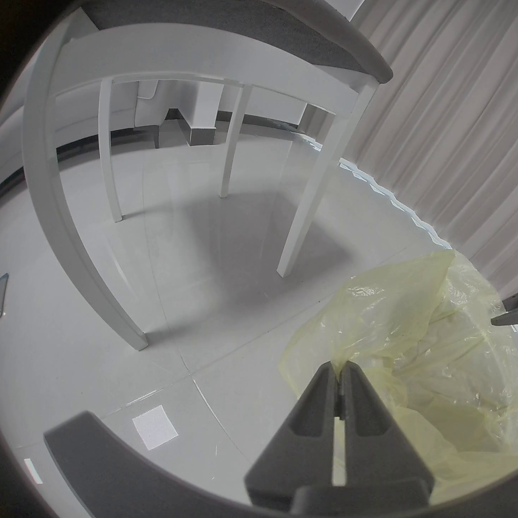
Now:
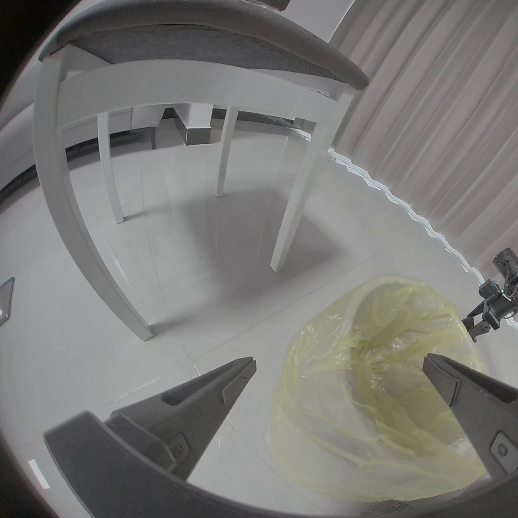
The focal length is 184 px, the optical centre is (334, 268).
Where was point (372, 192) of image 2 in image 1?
[378, 198]
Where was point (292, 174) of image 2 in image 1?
[298, 178]
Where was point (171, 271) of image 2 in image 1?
[170, 274]
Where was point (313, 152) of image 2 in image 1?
[330, 148]
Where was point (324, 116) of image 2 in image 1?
[344, 108]
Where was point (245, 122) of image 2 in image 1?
[250, 125]
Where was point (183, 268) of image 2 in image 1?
[183, 271]
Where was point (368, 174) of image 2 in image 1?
[374, 180]
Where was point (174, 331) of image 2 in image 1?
[171, 341]
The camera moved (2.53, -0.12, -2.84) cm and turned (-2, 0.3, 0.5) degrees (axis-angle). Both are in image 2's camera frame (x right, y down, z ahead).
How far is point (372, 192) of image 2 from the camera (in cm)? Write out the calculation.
Same point in image 1: (378, 198)
Lens distortion: small
Corrected for the turn = (378, 198) rotated by (2, -0.3, -0.5) degrees = (377, 190)
Disparity in x = 377 - 372 = 5 px, too small to triangulate
Depth ~ 126.1 cm
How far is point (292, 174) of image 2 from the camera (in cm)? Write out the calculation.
Same point in image 1: (298, 178)
Lens distortion: too large to triangulate
Depth ~ 89.1 cm
